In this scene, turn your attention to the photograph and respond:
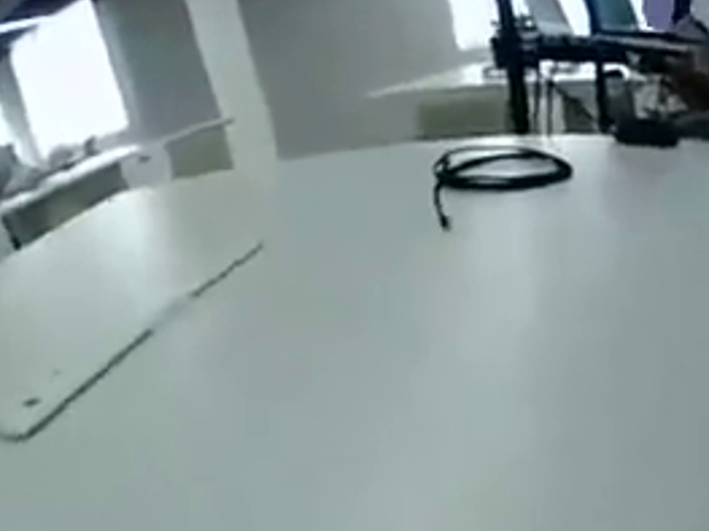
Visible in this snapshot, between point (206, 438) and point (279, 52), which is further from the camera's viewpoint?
point (279, 52)

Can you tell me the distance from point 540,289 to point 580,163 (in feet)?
1.16

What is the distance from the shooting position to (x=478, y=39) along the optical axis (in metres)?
4.47

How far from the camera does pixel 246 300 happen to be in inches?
15.92

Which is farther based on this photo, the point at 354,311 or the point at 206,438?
the point at 354,311

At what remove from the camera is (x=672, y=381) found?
8.87 inches

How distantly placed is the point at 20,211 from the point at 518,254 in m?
2.75

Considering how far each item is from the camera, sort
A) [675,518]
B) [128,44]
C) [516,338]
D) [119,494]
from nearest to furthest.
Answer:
[675,518], [119,494], [516,338], [128,44]

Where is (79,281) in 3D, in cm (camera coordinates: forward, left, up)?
(58.1, 30.2, -0.7)

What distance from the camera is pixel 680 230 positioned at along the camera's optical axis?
39.1 cm

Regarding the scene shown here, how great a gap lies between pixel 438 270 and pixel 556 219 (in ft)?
0.43

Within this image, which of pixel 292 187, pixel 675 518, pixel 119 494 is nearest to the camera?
pixel 675 518

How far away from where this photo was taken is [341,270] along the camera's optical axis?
420 mm

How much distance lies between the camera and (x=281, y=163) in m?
0.96

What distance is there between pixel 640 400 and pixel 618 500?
0.06m

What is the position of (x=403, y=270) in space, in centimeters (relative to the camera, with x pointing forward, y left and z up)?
(39.9, -3.4, -0.3)

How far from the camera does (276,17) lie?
16.479ft

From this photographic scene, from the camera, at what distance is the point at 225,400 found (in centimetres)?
28.1

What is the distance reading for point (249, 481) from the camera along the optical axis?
0.22 m

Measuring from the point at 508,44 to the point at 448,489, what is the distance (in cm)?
90.5

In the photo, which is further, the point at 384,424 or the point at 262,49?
the point at 262,49

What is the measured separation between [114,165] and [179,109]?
5.374 feet

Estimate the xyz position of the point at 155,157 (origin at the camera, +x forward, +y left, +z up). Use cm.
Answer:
(314.9, 112.6, 67.0)
